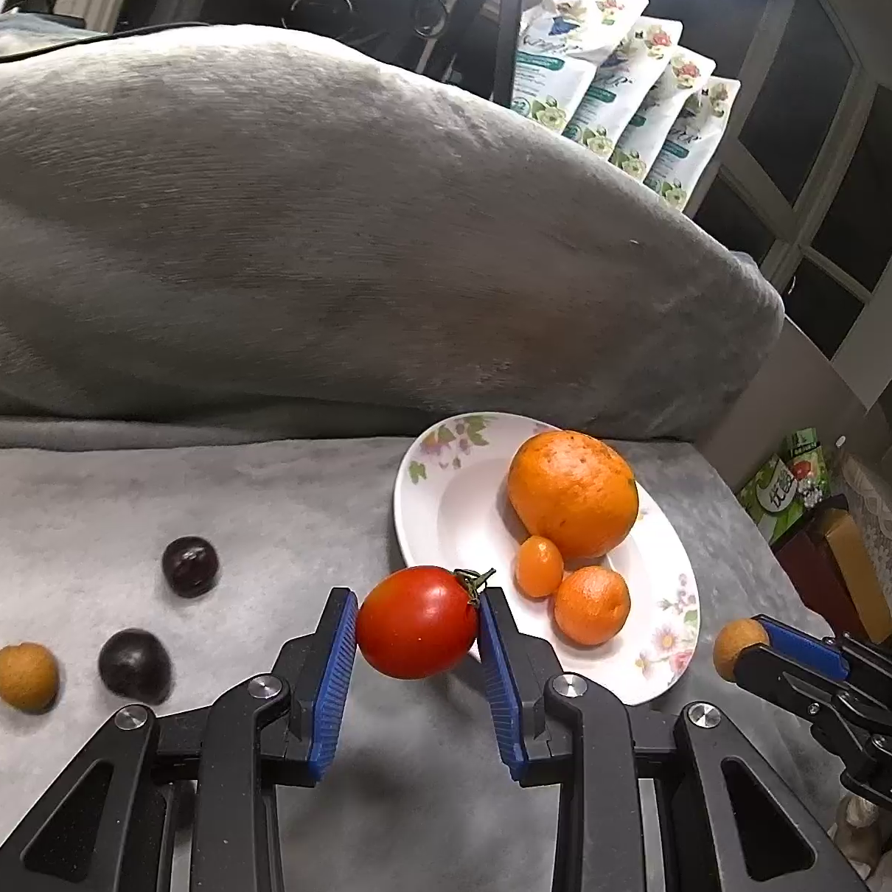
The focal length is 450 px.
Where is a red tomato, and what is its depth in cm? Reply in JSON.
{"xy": [417, 623], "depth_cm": 11.0}
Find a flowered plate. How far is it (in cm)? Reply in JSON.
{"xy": [427, 503], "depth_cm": 21.2}
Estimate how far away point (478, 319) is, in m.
0.22
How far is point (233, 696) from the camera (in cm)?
7.5
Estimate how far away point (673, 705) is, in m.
0.20
